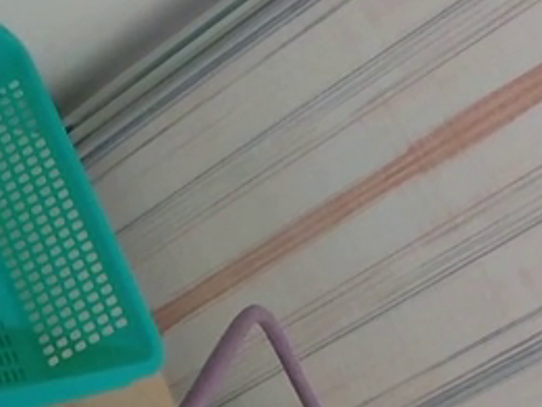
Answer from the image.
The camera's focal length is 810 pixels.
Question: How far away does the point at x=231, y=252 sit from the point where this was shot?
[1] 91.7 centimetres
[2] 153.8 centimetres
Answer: 1

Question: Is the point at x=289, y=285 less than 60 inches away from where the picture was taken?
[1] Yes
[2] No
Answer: 1

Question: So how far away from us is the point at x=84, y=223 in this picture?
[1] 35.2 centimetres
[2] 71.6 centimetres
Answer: 2

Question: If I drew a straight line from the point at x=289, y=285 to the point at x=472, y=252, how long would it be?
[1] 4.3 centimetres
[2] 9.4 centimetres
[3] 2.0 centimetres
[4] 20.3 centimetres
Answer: 4

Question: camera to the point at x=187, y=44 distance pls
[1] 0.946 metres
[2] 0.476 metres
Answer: 1

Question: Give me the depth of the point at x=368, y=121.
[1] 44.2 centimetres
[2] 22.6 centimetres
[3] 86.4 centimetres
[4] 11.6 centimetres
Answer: 3

